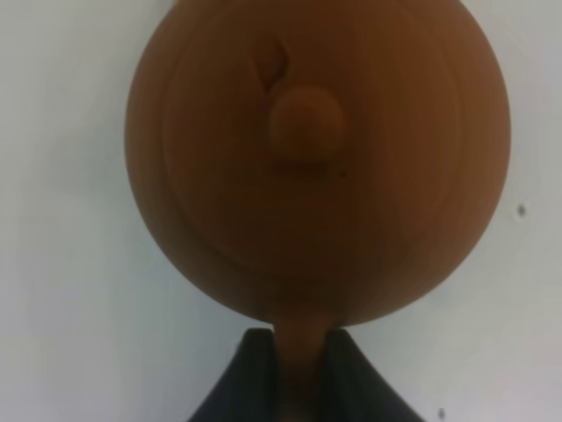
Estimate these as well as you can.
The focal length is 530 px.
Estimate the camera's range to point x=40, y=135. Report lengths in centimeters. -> 26.6
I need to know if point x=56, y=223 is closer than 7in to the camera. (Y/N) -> N
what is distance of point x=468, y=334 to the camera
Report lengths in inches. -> 9.2
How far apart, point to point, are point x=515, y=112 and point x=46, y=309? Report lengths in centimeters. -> 23.8
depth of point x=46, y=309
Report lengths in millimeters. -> 265
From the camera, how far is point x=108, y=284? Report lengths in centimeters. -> 26.1
